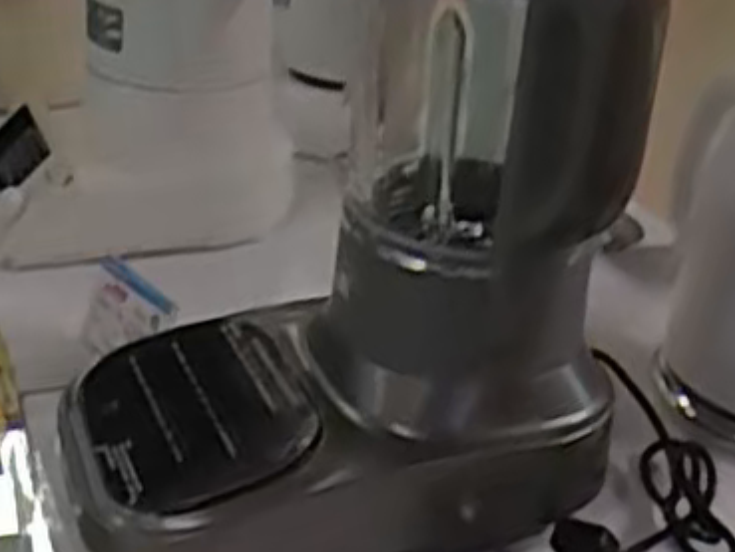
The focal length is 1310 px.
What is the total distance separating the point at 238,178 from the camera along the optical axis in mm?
1042

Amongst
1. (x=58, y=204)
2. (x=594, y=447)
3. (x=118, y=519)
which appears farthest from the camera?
(x=58, y=204)

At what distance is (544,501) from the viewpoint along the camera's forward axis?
2.364 ft

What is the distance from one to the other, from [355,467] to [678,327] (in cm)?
31.9

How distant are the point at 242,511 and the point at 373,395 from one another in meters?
0.107

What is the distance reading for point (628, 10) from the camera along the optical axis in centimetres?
57.1

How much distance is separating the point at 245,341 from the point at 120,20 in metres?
0.374

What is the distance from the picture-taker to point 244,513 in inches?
25.71

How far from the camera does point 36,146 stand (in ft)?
3.496

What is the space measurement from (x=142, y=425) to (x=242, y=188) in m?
0.371

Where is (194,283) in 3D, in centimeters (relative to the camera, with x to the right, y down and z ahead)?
(-14.3, 0.7, 108.7)

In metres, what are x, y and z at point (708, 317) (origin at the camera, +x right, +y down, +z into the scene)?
(0.224, 0.028, 0.855)

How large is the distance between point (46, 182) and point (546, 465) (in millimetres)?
476

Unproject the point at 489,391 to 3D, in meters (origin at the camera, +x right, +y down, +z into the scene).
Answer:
(0.065, 0.062, 0.702)

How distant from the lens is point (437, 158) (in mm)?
739

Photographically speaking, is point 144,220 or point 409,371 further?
point 144,220

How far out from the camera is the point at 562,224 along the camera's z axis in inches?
24.36

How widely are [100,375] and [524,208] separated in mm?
267

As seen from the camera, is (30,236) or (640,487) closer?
(640,487)

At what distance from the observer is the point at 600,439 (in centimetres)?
74.4

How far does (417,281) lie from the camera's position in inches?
26.37

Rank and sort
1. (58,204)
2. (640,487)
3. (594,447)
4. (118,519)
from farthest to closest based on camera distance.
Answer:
(58,204)
(640,487)
(594,447)
(118,519)
